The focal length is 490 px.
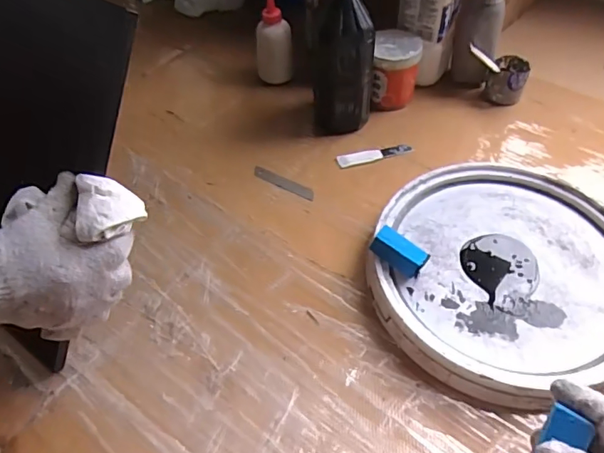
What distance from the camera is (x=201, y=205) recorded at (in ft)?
2.13

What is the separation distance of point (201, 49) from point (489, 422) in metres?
0.76

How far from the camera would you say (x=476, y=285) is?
20.88 inches

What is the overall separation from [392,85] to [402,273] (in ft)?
1.08

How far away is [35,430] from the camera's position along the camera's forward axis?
0.47 metres

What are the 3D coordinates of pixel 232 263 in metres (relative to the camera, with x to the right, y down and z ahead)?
(-0.083, 0.045, 0.584)

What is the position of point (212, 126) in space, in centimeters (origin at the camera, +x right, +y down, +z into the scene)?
(-14.0, -15.7, 76.9)

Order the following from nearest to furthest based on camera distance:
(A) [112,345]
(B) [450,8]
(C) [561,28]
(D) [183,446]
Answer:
1. (D) [183,446]
2. (A) [112,345]
3. (B) [450,8]
4. (C) [561,28]

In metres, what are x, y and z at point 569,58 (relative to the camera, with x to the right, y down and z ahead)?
(0.471, -0.297, 0.864)

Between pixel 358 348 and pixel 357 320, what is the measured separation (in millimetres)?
34

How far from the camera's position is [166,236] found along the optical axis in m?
0.61

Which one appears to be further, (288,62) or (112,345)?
(288,62)

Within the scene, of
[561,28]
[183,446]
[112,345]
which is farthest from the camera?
[561,28]

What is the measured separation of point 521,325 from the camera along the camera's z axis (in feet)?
1.65

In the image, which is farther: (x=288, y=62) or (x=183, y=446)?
(x=288, y=62)

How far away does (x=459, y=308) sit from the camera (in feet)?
1.69

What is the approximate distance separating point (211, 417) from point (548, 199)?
18.35 inches

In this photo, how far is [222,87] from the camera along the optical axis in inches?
32.63

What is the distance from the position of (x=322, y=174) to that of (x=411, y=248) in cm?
20.3

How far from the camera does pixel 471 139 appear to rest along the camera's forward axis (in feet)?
2.40

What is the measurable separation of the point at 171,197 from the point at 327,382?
0.33 metres

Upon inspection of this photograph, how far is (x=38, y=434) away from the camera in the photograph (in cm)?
46.4

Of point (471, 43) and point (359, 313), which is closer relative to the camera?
point (359, 313)
